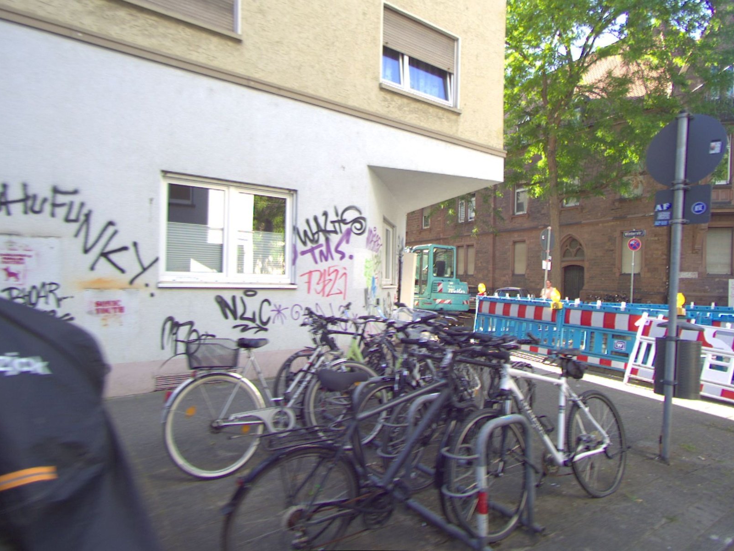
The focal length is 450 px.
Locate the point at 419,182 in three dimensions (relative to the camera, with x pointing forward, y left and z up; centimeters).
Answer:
(937, -107, 184)

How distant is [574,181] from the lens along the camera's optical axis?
18.0 meters

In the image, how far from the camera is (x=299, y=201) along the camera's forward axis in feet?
21.6

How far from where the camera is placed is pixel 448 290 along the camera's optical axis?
546 inches

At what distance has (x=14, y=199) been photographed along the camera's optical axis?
4667 mm

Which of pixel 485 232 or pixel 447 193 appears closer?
pixel 447 193

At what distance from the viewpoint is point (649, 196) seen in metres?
4.04

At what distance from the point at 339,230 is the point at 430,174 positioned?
266 cm

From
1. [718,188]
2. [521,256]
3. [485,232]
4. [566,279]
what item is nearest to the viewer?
[718,188]

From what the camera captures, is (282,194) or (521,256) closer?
(282,194)

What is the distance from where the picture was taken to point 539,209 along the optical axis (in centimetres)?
2634

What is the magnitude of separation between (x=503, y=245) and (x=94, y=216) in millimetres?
26372

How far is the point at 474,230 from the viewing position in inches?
1008

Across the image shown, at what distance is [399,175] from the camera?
8589 mm

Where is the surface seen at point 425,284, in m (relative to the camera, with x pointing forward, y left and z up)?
(14.06, -1.79, -0.28)

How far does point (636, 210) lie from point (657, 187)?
67.3 feet

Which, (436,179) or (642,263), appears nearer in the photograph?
(436,179)

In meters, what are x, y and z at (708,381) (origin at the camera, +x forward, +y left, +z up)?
(5.93, -4.45, -1.33)

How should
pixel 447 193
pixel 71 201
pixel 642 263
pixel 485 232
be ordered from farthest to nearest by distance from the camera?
pixel 485 232 → pixel 642 263 → pixel 447 193 → pixel 71 201

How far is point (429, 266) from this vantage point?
14.0 m

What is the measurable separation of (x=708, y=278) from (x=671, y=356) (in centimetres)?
2024

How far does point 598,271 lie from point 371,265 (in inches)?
757

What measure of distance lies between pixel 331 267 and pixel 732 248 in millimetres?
20784
